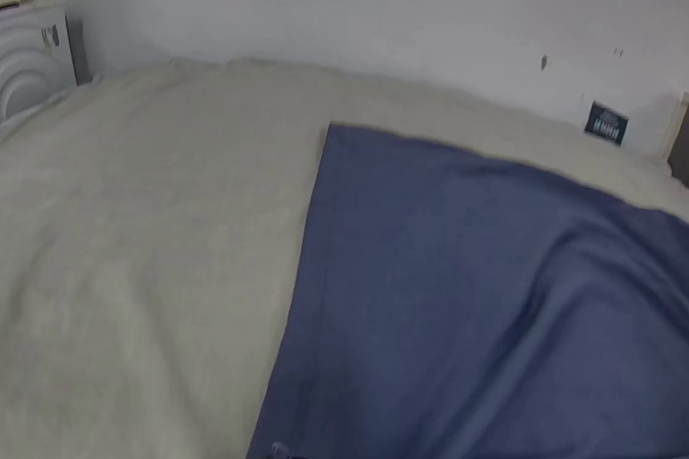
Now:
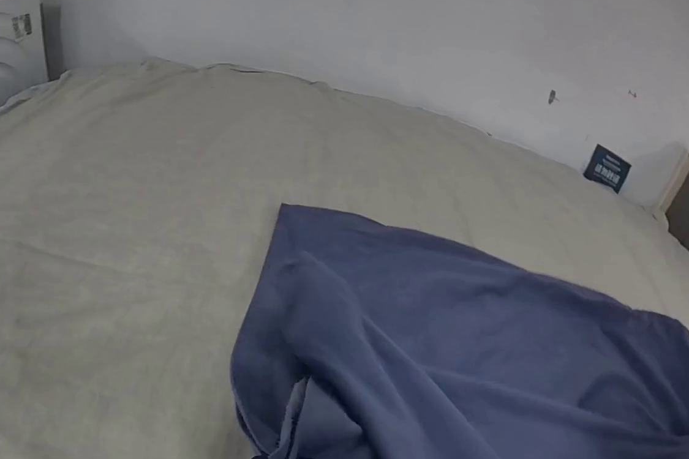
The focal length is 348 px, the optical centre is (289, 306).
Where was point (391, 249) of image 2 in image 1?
[411, 157]
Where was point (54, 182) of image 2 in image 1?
[121, 138]
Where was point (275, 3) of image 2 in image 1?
[284, 1]
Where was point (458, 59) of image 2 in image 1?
[454, 36]
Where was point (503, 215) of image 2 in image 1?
[504, 147]
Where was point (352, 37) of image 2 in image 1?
[356, 25]
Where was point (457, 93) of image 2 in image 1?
[457, 67]
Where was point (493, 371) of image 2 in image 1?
[507, 229]
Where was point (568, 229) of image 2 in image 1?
[566, 161]
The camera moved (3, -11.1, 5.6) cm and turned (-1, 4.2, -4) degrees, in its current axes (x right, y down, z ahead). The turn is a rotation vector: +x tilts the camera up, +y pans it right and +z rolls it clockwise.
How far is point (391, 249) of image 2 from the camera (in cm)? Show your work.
Match in image 1: (411, 157)
Lens distortion: too large to triangulate
Depth ≈ 29.7 cm
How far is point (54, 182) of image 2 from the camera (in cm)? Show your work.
Match in image 1: (121, 138)
Lens distortion: too large to triangulate
Depth ≈ 33.0 cm
